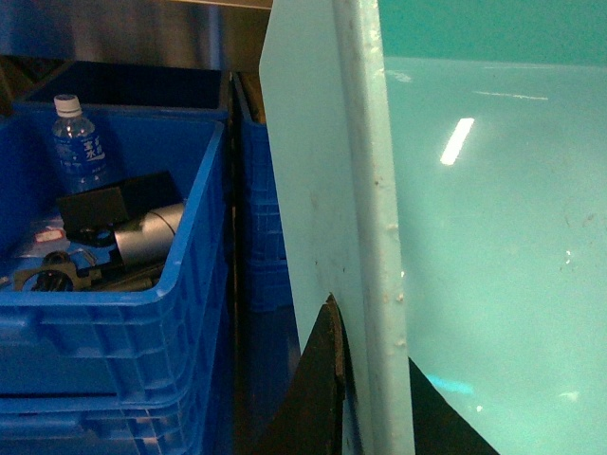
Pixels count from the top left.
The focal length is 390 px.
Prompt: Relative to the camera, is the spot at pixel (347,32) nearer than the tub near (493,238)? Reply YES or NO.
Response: YES

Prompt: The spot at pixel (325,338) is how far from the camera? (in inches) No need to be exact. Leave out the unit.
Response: 3

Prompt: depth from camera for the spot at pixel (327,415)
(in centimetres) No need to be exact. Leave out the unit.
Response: 6

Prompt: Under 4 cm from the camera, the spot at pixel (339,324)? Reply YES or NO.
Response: NO

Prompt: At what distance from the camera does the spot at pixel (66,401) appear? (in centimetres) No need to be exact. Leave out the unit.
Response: 41

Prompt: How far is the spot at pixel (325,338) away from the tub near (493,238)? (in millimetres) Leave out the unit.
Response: 126

